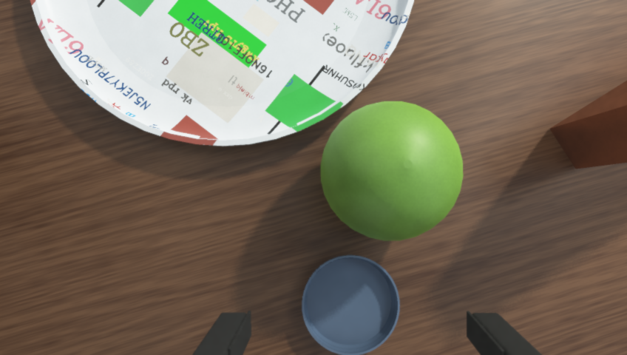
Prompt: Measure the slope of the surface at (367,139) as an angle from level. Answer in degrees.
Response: 37°

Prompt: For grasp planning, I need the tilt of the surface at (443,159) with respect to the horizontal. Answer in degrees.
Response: 29°

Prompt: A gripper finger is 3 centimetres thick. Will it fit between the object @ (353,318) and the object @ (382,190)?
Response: nope

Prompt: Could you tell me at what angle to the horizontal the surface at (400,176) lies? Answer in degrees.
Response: 10°

